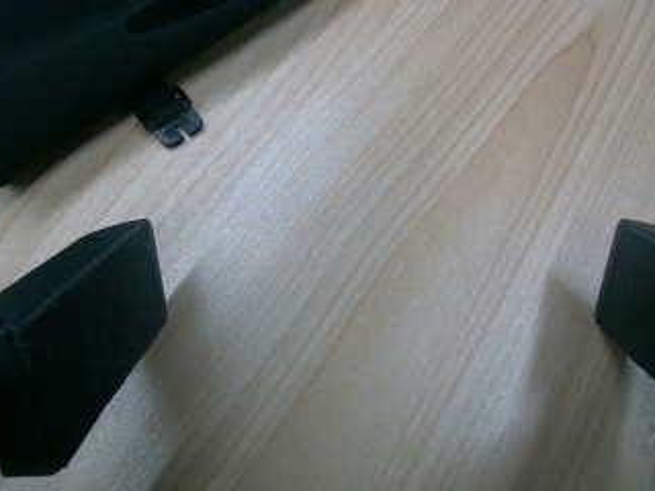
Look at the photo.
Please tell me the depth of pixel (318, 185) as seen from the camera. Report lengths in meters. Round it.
0.11 m, roughly.

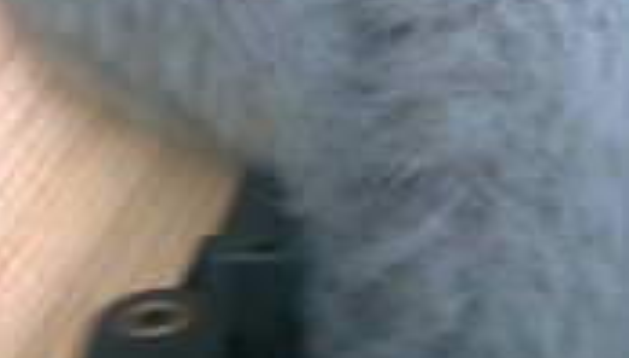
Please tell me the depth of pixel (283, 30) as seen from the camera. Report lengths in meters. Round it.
0.09 m, roughly.

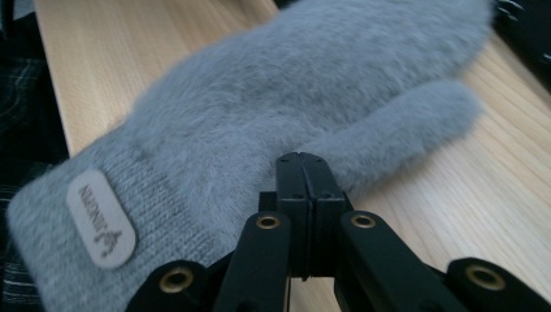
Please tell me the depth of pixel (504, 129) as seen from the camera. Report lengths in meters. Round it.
0.13 m, roughly.

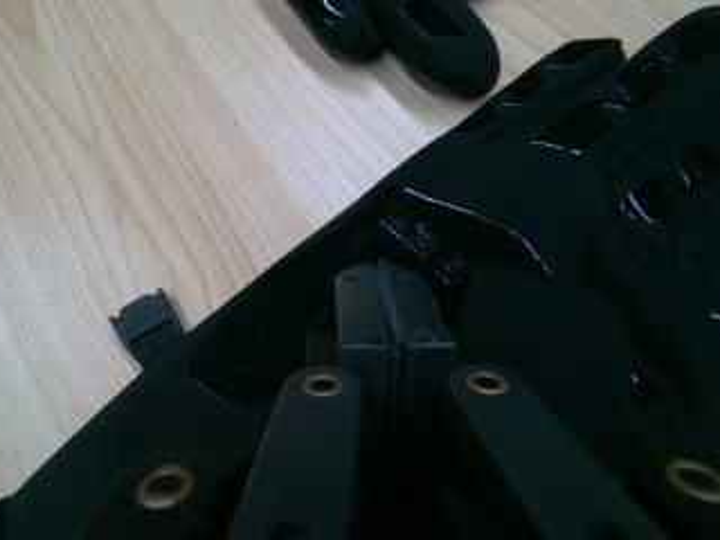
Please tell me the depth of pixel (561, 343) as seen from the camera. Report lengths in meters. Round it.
0.10 m, roughly.

